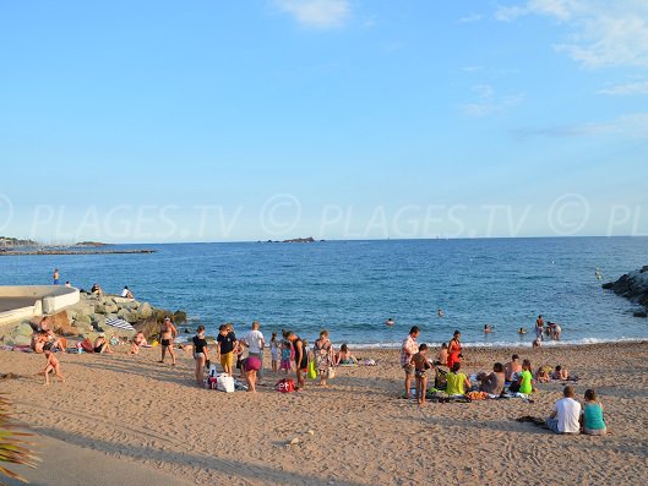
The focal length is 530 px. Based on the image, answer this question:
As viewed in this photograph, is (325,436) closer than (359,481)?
No

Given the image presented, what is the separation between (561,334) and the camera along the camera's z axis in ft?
86.9

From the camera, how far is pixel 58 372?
42.2 ft

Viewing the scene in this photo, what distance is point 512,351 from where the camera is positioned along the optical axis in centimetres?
2134

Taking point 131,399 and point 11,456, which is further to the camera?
point 131,399

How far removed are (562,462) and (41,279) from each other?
71.5m

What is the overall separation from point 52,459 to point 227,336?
19.8ft

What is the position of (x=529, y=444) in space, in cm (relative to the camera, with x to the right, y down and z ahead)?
(362, 356, 930)

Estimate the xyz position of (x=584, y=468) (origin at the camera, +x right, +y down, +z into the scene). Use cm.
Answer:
(410, 355, 832)

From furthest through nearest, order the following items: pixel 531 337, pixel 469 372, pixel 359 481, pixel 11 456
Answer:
pixel 531 337
pixel 469 372
pixel 359 481
pixel 11 456

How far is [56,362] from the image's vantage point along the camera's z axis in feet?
41.9

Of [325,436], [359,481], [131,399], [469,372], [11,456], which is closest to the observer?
[11,456]

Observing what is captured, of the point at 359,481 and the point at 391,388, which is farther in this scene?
the point at 391,388

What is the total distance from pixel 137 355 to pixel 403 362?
9.27 meters

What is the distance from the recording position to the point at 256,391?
13.2 metres

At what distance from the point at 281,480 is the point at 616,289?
4487 cm

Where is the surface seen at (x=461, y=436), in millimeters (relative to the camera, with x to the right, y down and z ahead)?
(2532, 3579, 9741)

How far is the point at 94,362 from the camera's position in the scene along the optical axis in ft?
50.4

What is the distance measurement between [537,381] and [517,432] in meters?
5.06

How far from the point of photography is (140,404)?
11.6 meters

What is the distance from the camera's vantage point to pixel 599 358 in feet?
61.0

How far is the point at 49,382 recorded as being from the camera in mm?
12764

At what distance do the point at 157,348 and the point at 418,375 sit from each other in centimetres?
1078
